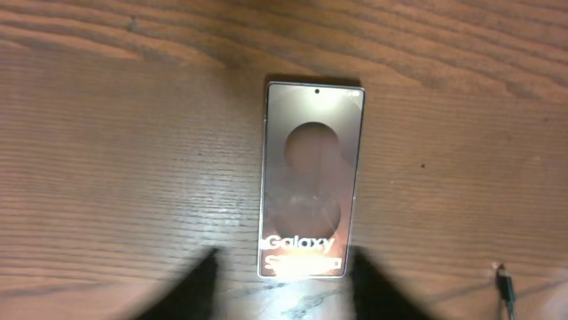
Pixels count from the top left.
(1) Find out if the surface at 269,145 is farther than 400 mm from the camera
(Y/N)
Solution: N
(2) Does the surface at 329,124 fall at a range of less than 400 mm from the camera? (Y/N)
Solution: Y
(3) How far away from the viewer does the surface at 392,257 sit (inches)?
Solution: It's 10.6 in away.
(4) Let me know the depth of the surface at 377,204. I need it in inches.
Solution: About 10.1 in from the camera.
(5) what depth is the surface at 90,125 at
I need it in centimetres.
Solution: It's 21.5 cm away.
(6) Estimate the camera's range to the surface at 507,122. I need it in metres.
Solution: Close to 0.258 m.
